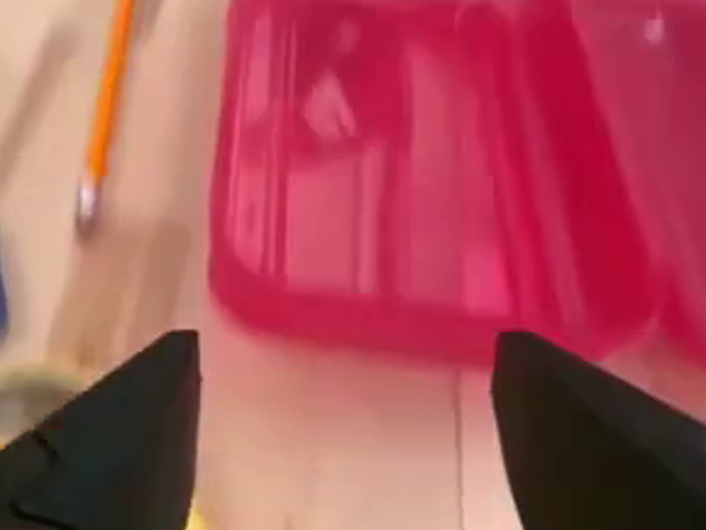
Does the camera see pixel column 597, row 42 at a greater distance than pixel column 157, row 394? Yes.
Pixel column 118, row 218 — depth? It's about 0.283 m away.
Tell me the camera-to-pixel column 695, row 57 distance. Looks like 0.377 m.
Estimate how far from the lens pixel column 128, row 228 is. 0.281 m or so.
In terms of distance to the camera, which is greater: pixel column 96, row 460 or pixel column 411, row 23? My answer is pixel column 411, row 23.
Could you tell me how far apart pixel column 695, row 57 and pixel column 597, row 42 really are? 0.045 m or so.
